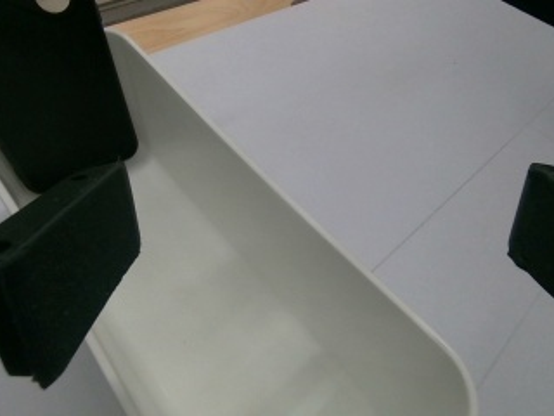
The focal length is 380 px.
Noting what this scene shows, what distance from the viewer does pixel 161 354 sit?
212mm

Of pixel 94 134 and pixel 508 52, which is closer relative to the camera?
pixel 94 134

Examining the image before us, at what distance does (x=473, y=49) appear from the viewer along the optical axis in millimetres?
448

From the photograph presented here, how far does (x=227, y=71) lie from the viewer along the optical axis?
1.228ft

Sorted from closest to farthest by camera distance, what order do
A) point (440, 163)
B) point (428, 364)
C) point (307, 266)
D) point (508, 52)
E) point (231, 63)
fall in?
point (428, 364), point (307, 266), point (440, 163), point (231, 63), point (508, 52)

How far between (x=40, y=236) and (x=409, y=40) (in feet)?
1.565

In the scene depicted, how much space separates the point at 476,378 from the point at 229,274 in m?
0.165

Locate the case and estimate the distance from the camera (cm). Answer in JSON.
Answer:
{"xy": [37, 85], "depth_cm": 22.1}

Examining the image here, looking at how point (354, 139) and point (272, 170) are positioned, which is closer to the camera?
point (272, 170)

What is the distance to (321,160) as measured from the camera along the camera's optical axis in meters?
0.315

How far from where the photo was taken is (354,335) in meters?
0.182

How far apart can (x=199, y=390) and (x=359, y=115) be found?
0.268 meters

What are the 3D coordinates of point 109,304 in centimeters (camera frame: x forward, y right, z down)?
(22.7, -9.8, 5.7)

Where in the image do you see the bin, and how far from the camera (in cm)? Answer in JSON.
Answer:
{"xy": [296, 260], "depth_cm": 19.2}

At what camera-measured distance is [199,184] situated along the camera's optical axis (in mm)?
242

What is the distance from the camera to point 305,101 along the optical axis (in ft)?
1.178

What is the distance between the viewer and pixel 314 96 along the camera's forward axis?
0.365 metres

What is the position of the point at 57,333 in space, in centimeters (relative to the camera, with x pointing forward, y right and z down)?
(6.5, -3.7, 2.1)

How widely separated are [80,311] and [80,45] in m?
0.203
